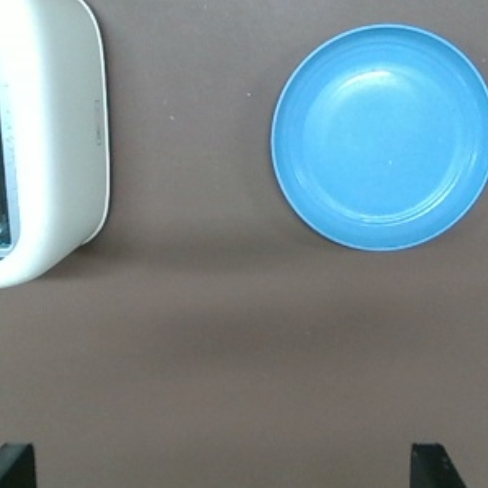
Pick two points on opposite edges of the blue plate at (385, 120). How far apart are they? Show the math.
Physical size ≈ 19.9 cm
Edge pixels: (384, 25), (384, 249)
Size in the image = 249 - 25 = 224 px
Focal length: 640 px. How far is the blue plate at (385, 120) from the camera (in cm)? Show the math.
Distance = focal length * physical size / size in the image = 640 * 19.9 / 224 = 56.9 cm
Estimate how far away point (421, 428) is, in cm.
64.1
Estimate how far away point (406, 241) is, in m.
0.58
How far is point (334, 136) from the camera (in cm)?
57.6
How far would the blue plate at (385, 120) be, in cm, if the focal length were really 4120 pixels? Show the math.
Distance = focal length * physical size / size in the image = 4120 * 19.9 / 224 = 366.0 cm
